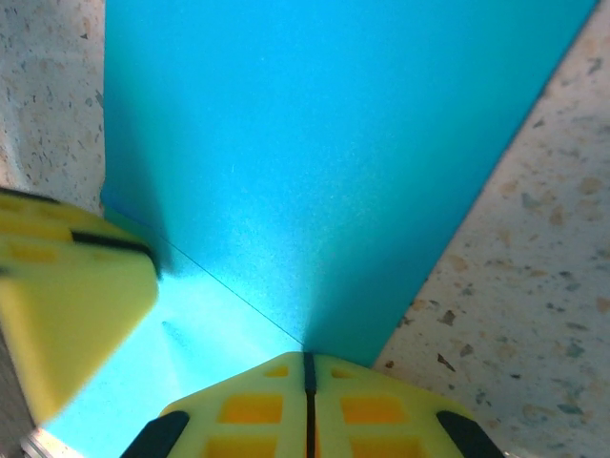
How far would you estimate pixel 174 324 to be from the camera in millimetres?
120

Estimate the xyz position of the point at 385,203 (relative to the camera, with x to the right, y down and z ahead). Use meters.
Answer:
(0.015, -0.005, 0.069)

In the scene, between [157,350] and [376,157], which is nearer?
[376,157]

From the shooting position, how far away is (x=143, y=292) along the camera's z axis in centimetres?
10.1

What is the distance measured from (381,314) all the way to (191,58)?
0.07m

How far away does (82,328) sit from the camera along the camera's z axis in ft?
0.27

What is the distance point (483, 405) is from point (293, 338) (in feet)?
0.14

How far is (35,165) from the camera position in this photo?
0.14 meters

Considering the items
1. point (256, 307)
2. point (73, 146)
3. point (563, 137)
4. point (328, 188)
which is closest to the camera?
point (563, 137)

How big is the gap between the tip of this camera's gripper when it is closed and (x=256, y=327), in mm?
18

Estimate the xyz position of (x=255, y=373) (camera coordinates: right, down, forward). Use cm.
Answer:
(-1.0, 2.9, 7.7)

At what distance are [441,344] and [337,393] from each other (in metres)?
0.02

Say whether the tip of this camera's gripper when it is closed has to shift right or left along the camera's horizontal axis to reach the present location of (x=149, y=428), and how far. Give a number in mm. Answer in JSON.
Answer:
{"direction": "left", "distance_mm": 26}

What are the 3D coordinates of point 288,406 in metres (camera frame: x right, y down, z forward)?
(-0.003, 0.030, 0.064)

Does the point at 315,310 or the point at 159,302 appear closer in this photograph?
the point at 315,310

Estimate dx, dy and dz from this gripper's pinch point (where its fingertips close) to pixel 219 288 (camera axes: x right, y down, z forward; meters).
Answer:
(-0.025, -0.019, 0.009)

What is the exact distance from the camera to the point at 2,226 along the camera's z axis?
9.5 centimetres

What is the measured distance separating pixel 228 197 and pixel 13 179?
0.383 ft

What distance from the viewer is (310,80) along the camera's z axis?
0.226 ft

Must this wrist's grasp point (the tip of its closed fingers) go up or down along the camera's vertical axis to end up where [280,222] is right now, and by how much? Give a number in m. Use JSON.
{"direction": "up", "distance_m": 0.037}

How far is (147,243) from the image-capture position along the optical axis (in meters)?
0.11

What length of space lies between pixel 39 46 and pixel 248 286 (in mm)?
96

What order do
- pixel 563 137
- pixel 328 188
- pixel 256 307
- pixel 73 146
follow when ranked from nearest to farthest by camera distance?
pixel 563 137 → pixel 328 188 → pixel 256 307 → pixel 73 146

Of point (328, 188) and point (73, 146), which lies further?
point (73, 146)

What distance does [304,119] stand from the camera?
7.2cm

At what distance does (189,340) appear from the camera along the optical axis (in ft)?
0.39
